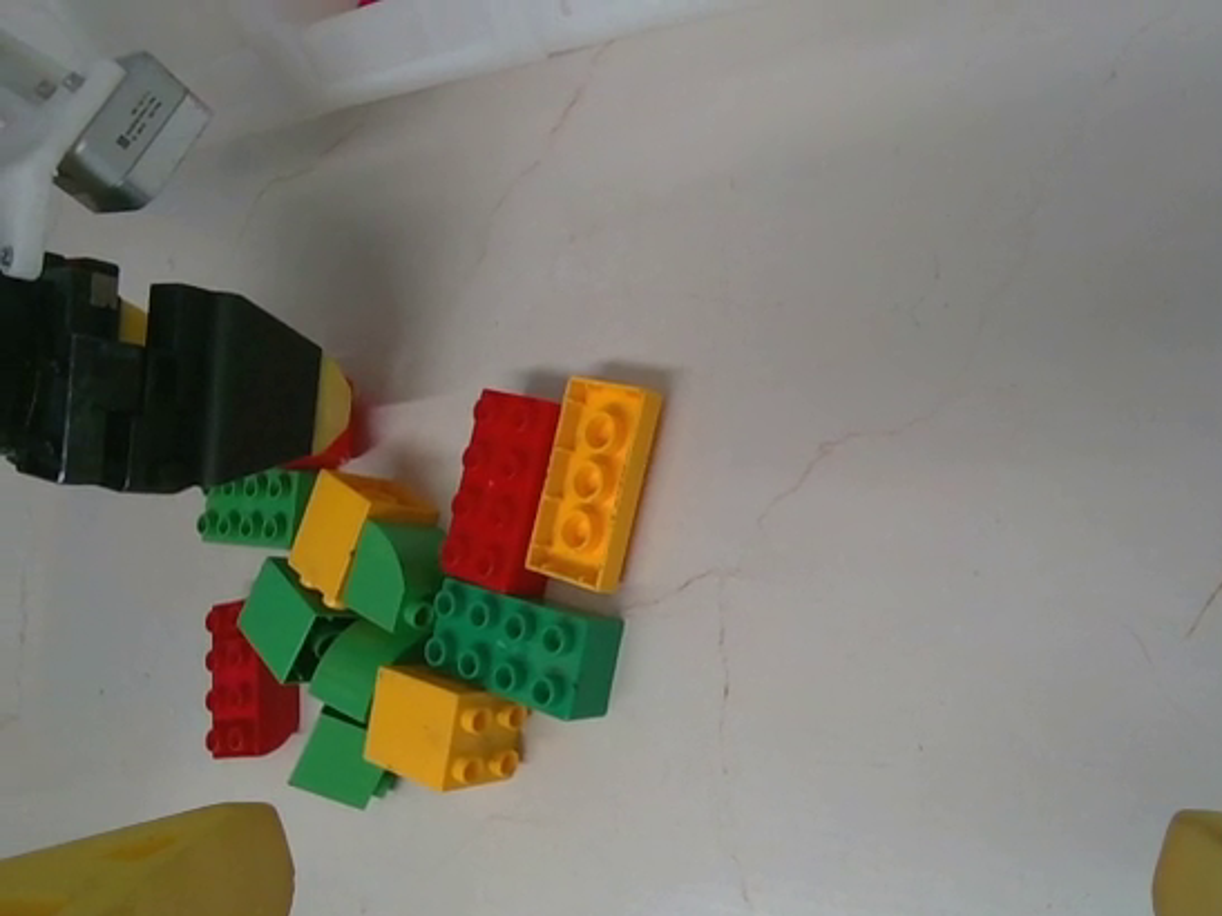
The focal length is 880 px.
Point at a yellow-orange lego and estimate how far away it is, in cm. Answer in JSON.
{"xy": [608, 418], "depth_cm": 27.5}
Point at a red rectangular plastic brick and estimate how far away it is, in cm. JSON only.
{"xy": [508, 452], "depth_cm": 28.5}
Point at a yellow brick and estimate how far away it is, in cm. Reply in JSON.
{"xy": [349, 501], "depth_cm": 30.6}
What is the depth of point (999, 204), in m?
0.230
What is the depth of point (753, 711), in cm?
25.3
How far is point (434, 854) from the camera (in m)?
0.313
